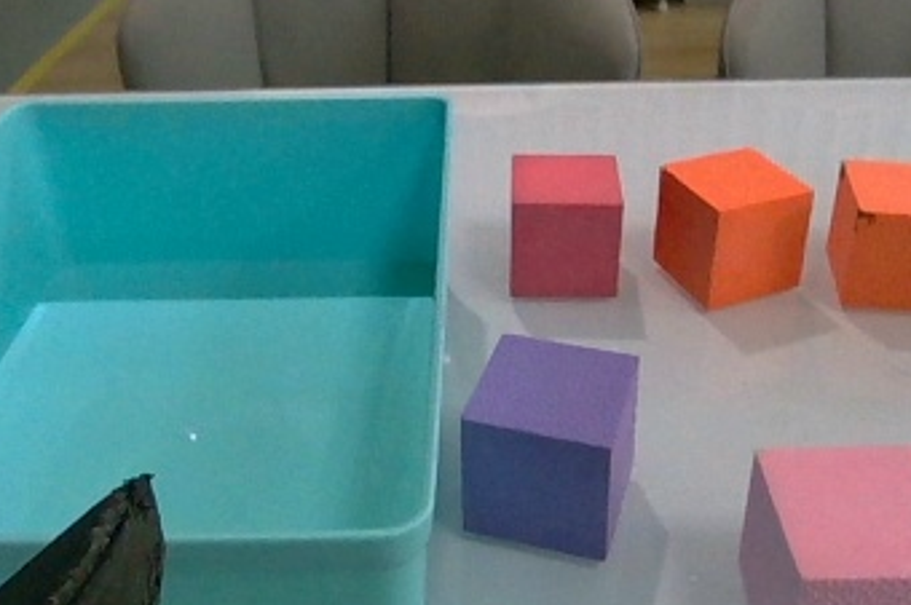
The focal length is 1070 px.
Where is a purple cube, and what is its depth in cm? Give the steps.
Pixel: (553, 413)
Opposite edges: (529, 545), (562, 344)
Apparent span = √((562 − 529)² + (545 − 344)²) = 204 px
True span ≈ 8.0 cm
Distance from the camera = focal length × true span / apparent span = 1070 × 8.0 / 204 = 42.0 cm
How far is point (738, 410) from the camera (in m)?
0.505
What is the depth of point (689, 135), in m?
0.774
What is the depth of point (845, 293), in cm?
56.9
